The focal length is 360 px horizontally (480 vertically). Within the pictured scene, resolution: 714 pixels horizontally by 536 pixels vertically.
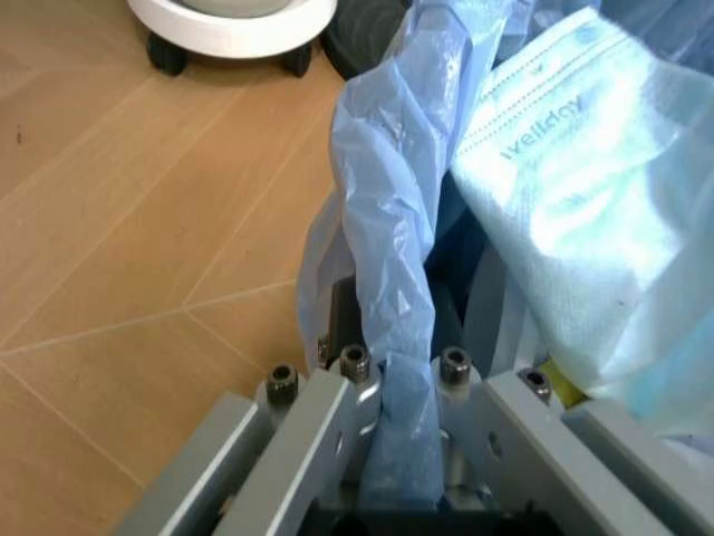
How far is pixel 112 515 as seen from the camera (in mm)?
361

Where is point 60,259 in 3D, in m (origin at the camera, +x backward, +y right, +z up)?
(-0.468, -0.385, 0.008)

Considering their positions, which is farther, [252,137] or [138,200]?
[252,137]

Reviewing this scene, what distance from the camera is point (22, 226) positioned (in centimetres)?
48.1

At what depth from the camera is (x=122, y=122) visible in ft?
1.915

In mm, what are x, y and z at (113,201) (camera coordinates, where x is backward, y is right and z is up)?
(-518, -348, 71)

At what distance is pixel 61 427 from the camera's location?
0.389 meters

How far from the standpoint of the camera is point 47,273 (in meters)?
0.458

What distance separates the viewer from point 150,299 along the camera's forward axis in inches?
18.24

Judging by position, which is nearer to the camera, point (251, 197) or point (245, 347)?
point (245, 347)

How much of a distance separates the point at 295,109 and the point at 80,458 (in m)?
0.497

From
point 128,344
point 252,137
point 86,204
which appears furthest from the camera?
point 252,137

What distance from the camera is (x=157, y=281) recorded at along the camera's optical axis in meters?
0.475

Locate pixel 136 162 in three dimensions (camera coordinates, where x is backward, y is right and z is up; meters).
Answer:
(-0.554, -0.336, 0.122)

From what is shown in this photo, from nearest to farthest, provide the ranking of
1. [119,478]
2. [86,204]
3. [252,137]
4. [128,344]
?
[119,478] → [128,344] → [86,204] → [252,137]

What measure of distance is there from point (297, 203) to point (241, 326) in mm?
176

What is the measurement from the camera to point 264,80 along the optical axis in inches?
26.79

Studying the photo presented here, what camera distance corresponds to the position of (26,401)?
395mm

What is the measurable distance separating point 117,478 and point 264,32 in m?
0.515

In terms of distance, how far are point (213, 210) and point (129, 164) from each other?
147 millimetres

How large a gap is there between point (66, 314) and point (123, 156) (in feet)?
0.678

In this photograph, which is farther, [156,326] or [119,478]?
[156,326]

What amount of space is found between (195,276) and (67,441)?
0.630 ft
